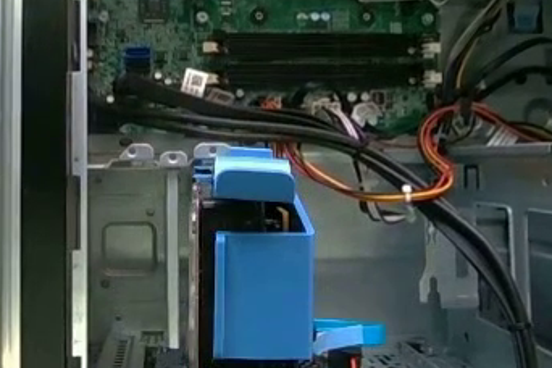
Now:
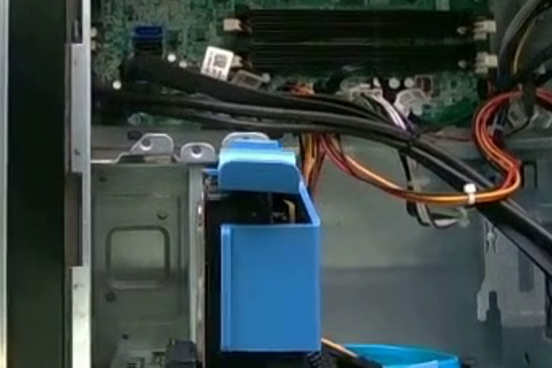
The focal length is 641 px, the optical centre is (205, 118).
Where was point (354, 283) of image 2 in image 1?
[319, 272]
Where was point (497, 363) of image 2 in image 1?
[443, 343]
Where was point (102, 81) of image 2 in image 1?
[97, 96]
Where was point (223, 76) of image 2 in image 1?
[200, 94]
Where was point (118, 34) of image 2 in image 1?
[111, 54]
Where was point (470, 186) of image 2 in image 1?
[407, 186]
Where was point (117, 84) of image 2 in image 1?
[110, 98]
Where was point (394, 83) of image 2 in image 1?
[352, 97]
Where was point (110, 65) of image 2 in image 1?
[104, 81]
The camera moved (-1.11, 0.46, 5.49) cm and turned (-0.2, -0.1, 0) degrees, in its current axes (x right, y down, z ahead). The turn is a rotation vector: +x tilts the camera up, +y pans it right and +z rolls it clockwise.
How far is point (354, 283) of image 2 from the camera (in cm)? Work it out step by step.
Same point in image 1: (319, 272)
Lens distortion: small
Without the rotation = (319, 272) rotated by (0.2, 0.1, 0) degrees = (320, 270)
Parallax in x = 320 − 354 = -34 px
Pixels from centre = 320 − 205 = 115 px
Depth = (focal length × move right − pixels from centre × move ahead) / parallax = (641 × (-1.11) − 115 × 5.49) / (-34) = (-711.51 − 631.35) / (-34) = -1342.86 / (-34) = 39.5 cm
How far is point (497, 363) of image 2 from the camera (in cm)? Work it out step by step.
Same point in image 1: (443, 343)
Lens distortion: small
Without the rotation = (443, 343) rotated by (0.2, 0.1, 0) degrees = (444, 341)
Parallax in x = 444 − 497 = -53 px
Pixels from centre = 444 − 205 = 239 px
Depth = (focal length × move right − pixels from centre × move ahead) / parallax = (641 × (-1.11) − 239 × 5.49) / (-53) = (-711.51 − 1312.11) / (-53) = -2023.62 / (-53) = 38.2 cm
